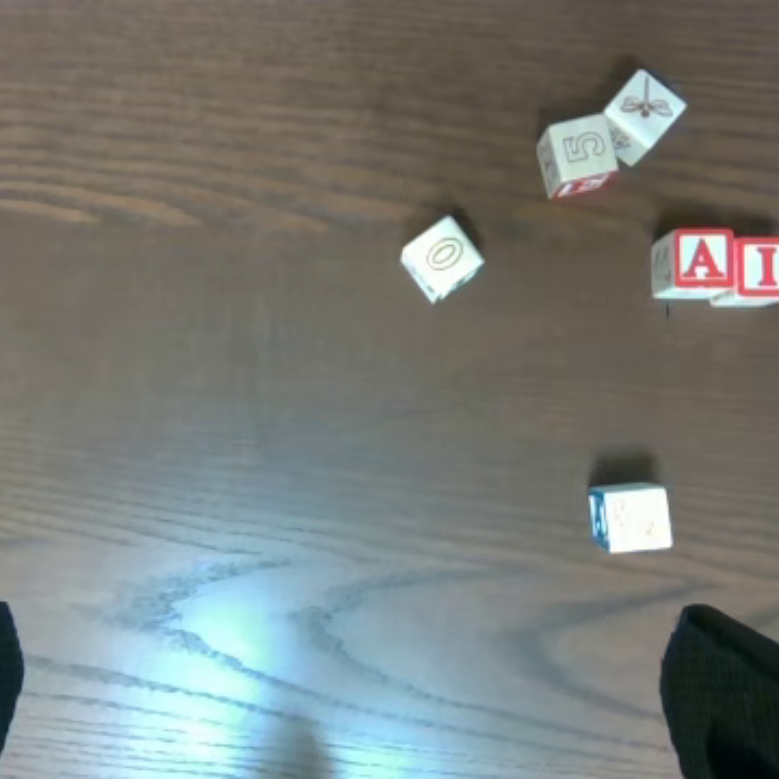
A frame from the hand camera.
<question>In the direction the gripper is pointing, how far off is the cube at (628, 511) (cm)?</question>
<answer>21.3cm</answer>
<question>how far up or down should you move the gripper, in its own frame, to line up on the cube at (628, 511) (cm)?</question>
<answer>down by 13.3cm</answer>
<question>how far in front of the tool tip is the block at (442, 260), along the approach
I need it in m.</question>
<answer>0.277m</answer>
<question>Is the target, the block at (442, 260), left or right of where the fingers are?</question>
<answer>right</answer>
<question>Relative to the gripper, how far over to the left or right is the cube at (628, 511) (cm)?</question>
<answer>right by 14.5cm</answer>
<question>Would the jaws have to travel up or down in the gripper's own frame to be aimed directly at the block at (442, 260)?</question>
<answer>down</answer>
